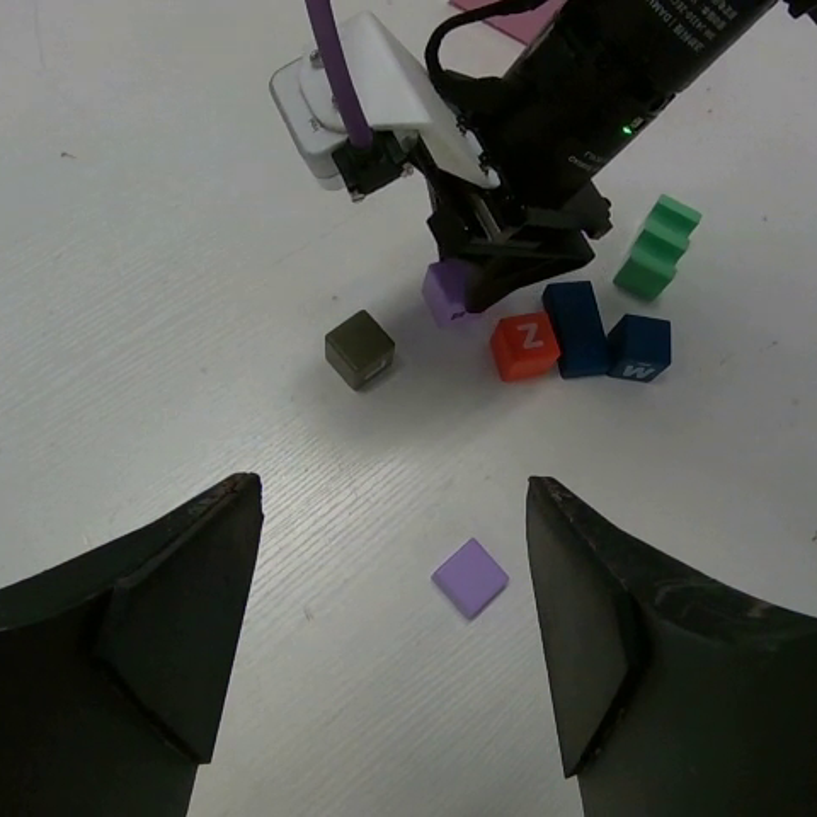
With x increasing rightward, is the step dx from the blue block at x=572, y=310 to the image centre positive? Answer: No.
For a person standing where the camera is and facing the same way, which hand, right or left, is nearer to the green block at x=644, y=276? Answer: Right.
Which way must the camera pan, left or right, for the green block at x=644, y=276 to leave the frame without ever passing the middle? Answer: Left.
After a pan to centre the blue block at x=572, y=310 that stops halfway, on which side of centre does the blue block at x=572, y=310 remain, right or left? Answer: Right.
